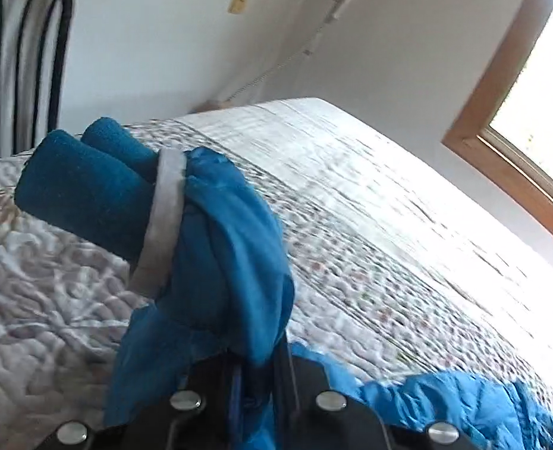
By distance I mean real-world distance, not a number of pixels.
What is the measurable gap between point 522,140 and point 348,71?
0.97m

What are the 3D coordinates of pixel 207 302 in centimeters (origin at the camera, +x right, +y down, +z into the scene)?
(-1.8, 2.0, 9.0)

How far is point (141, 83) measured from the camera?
1.18 meters

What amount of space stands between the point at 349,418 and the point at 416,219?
0.73m

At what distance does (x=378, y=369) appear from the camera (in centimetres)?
37.5

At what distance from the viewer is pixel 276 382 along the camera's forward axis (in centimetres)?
8.4

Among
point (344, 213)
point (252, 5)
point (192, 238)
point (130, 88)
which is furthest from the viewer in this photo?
point (252, 5)

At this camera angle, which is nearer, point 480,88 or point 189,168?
point 189,168

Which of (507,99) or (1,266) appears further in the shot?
(507,99)

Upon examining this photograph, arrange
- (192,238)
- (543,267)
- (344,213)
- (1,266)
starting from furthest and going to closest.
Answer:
(543,267)
(344,213)
(1,266)
(192,238)

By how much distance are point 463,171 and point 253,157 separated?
1.39 meters

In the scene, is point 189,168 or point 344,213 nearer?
point 189,168

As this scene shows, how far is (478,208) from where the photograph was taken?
1076 millimetres

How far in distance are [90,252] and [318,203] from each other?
14.95 inches

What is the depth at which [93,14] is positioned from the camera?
828 millimetres

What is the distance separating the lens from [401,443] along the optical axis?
0.07 m

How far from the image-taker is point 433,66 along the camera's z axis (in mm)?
1513

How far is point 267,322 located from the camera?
0.306 ft

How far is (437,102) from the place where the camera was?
158.0 centimetres

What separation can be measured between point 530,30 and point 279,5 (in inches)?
48.19

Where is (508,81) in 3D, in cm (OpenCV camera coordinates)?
(112.3, -70.1, 140.3)

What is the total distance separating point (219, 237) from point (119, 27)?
1.15m

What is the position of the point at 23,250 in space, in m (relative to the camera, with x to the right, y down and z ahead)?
(-0.256, 0.023, 0.307)
